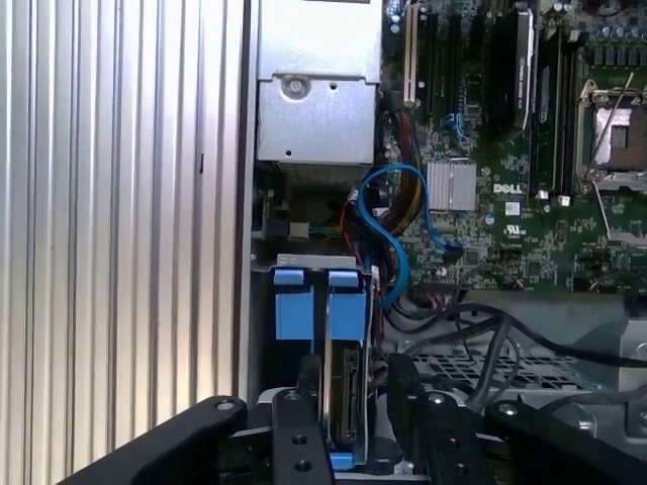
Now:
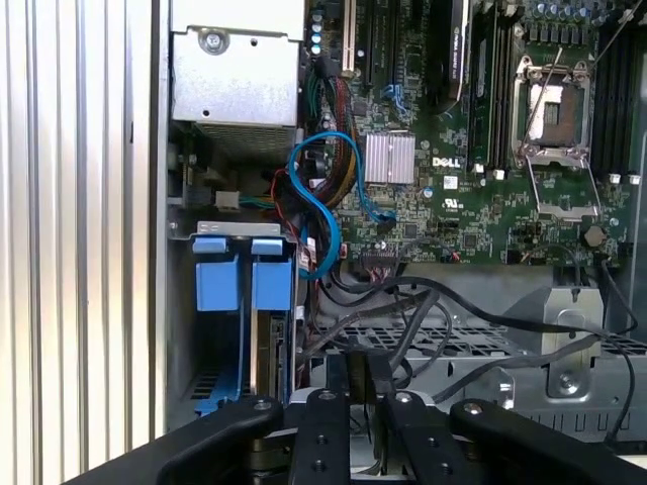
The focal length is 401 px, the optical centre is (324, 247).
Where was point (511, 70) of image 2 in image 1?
[574, 95]
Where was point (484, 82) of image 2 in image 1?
[548, 108]
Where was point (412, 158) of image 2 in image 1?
[474, 185]
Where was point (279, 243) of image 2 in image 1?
[354, 275]
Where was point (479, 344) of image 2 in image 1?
[547, 375]
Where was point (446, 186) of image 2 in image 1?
[508, 212]
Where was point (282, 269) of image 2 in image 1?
[357, 300]
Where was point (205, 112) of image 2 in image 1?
[288, 152]
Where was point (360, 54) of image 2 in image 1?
[421, 85]
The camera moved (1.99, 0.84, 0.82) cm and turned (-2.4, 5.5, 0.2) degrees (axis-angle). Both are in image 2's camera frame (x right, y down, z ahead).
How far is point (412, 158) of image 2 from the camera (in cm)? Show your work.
In image 1: (474, 185)
Lens distortion: small
Corrected for the turn = (474, 185) rotated by (2.4, -5.5, -0.2) degrees = (432, 169)
Disparity in x = 432 - 412 = 20 px
Pixels from centre = 432 - 324 = 108 px
Depth = (focal length · move right - pixels from centre · move ahead) / disparity = (401 · 1.99 - 108 · 0.82) / 20 = (797.99 - 88.56) / 20 = 709.43 / 20 = 35.5 cm
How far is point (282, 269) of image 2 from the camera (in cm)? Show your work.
In image 1: (357, 300)
Lens distortion: small
Corrected for the turn = (357, 300) rotated by (2.4, -5.5, -0.2) degrees = (319, 283)
Disparity in x = 319 - 282 = 37 px
Pixels from centre = 319 - 324 = -5 px
Depth = (focal length · move right - pixels from centre · move ahead) / disparity = (401 · 1.99 - (-5) · 0.82) / 37 = (797.99 - (-4.1)) / 37 = 802.09 / 37 = 21.7 cm
